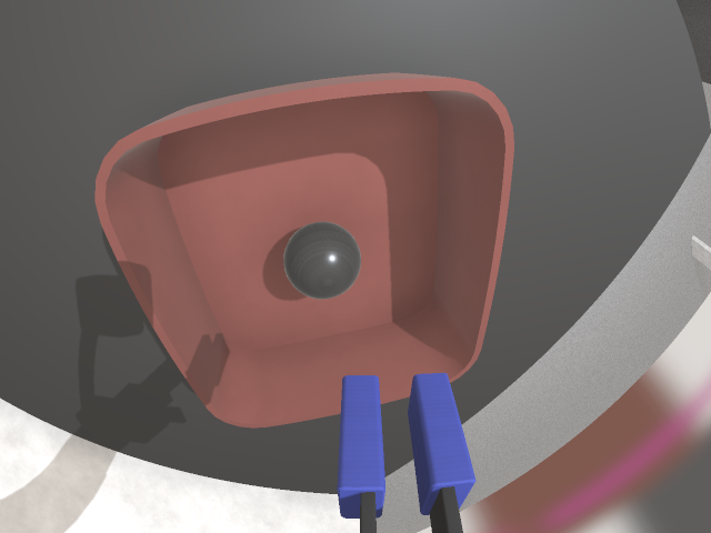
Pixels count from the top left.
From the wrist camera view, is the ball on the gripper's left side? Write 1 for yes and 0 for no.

1

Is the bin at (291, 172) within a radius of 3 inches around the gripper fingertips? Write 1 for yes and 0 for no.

0

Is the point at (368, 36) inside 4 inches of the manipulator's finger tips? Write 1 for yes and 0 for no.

0

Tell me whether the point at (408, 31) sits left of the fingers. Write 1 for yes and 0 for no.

0

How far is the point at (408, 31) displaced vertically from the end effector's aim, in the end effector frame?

5.3 inches up

